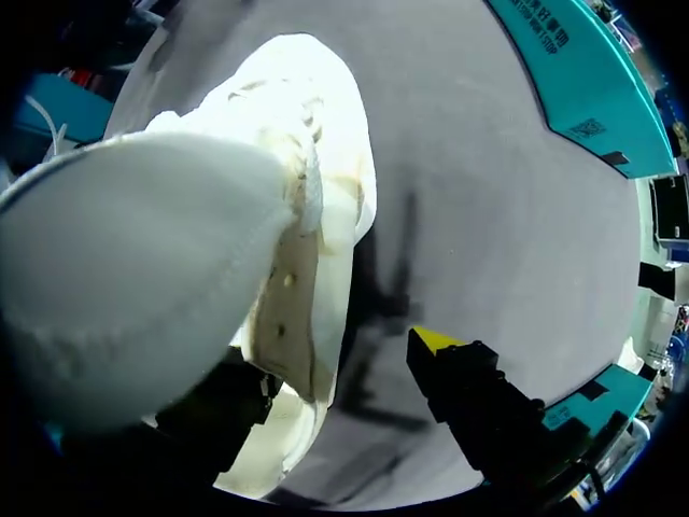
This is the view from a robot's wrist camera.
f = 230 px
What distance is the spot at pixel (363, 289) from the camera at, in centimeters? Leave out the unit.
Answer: 16.1
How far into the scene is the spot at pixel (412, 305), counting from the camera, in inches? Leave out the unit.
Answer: 6.3
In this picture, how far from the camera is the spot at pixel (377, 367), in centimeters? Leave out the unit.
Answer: 16.2
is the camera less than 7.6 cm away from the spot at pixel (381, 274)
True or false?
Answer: False.
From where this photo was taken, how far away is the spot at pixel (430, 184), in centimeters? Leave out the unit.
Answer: 15.7
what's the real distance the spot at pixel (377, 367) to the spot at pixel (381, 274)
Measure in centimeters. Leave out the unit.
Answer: 7.7
